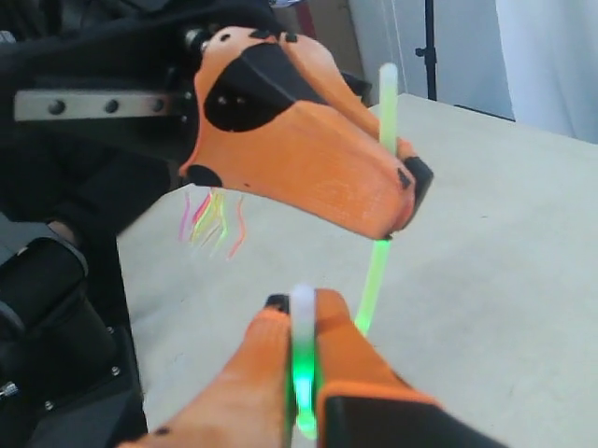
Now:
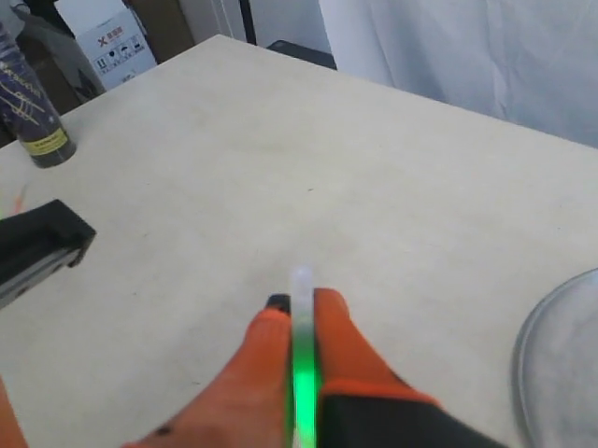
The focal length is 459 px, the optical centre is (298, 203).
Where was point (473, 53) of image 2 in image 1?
out of view
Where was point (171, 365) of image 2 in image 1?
hidden
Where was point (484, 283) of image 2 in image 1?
out of view
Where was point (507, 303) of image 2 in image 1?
out of view
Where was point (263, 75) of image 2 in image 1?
[443, 125]
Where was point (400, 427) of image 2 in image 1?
on the gripper
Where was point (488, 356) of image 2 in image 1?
out of view
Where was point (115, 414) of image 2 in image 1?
hidden
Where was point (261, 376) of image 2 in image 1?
on the gripper
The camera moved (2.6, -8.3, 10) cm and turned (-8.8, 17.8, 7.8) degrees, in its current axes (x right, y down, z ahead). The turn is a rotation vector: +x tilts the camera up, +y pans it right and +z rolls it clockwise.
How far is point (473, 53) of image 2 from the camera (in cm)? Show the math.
In image 1: out of view, so can't triangulate
Depth by eye ≈ 70.7 cm
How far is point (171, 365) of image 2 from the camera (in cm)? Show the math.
In image 1: hidden, so can't triangulate
Depth by eye ≈ 38.2 cm
